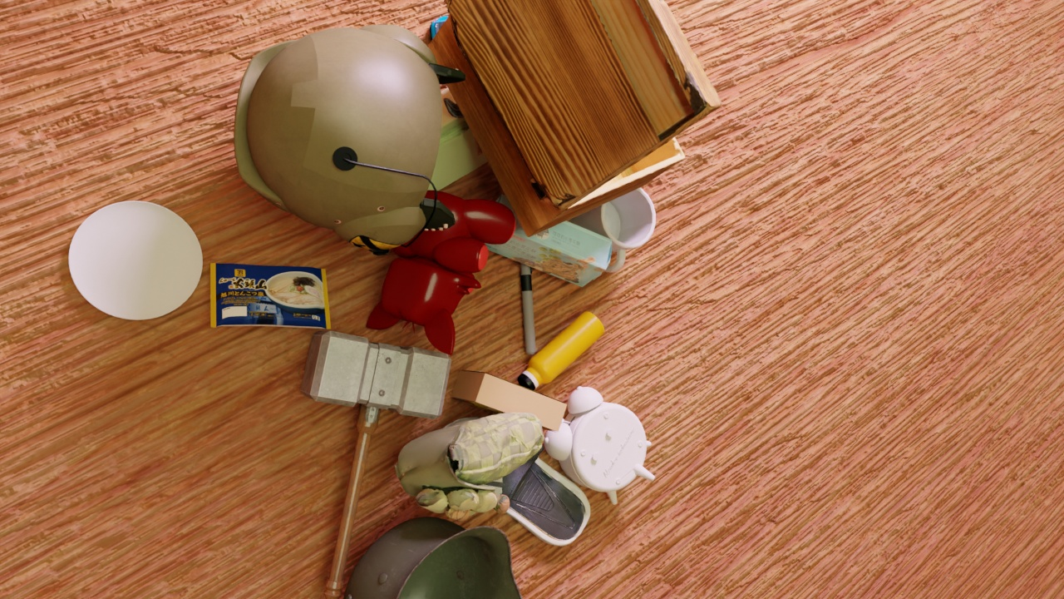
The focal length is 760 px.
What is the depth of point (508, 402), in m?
1.00
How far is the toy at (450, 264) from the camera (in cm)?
95.4
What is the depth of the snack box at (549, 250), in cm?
104.5
